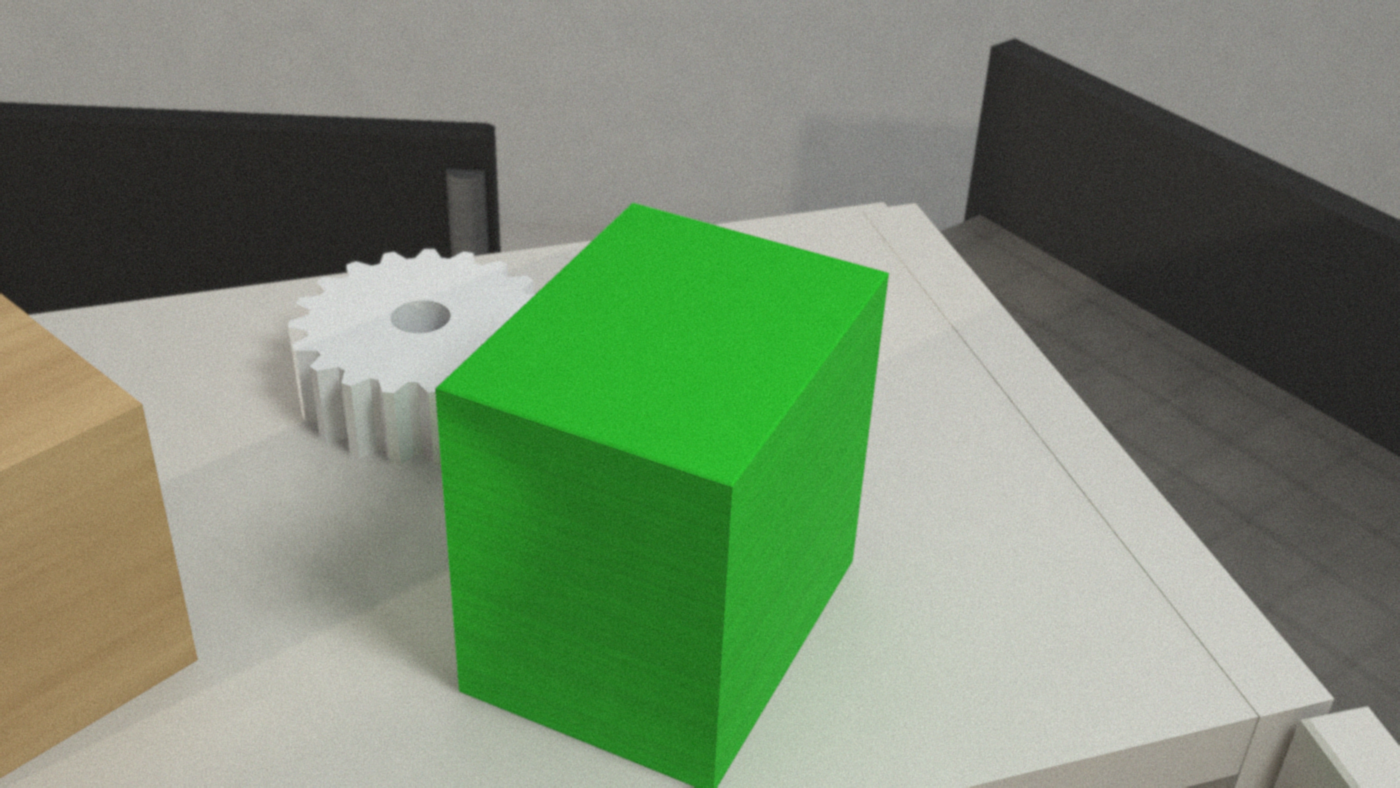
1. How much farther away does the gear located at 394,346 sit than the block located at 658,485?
10.2 cm
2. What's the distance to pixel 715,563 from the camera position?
23.5 cm
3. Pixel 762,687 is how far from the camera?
27.4 cm
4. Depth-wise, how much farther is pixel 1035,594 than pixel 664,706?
4.9 cm
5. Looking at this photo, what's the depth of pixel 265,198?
116.5 cm
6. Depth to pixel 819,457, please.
26.5 cm
